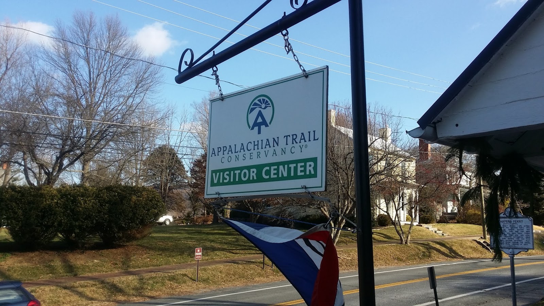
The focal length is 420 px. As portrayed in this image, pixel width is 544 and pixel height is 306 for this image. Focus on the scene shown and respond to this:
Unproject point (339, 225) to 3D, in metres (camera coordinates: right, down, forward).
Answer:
(3.42, 3.67, 21.39)

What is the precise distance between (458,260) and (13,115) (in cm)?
2539

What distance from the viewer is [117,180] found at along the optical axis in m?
25.2

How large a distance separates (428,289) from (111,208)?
12902mm

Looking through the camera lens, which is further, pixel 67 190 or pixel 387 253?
pixel 387 253

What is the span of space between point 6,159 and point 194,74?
2079 centimetres

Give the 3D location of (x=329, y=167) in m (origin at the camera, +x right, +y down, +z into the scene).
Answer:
(2.86, 0.70, 20.91)

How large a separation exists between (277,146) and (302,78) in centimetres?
70

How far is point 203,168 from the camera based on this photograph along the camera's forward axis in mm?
29203

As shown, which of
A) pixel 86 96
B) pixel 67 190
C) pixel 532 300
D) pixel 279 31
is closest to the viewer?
pixel 279 31

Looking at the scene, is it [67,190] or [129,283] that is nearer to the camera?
[129,283]

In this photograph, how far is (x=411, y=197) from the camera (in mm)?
26484

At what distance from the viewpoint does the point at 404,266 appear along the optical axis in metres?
21.5

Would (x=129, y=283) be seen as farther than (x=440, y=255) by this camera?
No

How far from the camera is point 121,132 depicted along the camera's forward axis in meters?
23.6

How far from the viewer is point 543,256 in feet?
92.0

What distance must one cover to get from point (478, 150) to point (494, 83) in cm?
83

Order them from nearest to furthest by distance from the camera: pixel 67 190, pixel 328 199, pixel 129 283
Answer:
pixel 328 199 < pixel 129 283 < pixel 67 190

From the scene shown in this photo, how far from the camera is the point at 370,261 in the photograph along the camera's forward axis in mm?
3303

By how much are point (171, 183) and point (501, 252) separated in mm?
37745

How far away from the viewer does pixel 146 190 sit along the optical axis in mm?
19281

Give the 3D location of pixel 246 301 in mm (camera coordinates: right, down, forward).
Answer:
(-742, 4356, 12406)

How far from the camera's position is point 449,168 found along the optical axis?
1058 inches
